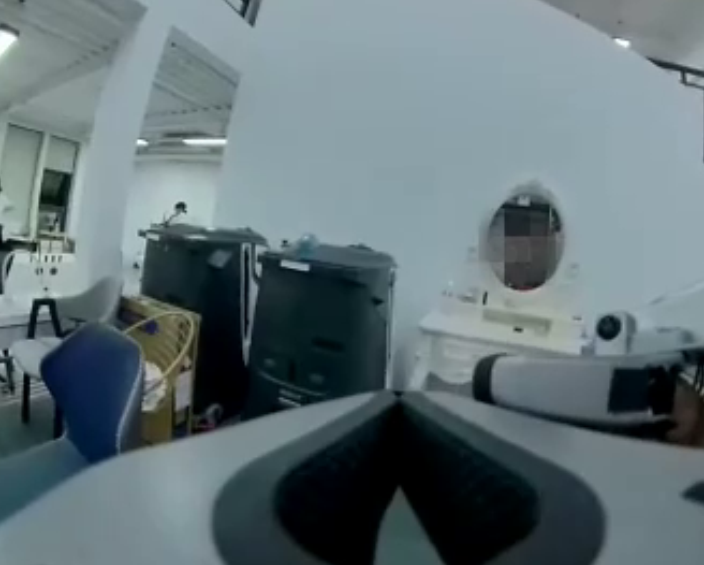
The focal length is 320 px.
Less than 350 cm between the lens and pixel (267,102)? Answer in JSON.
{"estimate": true}
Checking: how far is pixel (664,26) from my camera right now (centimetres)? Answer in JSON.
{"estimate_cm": 284.7}
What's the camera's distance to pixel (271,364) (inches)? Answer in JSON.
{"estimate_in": 54.7}
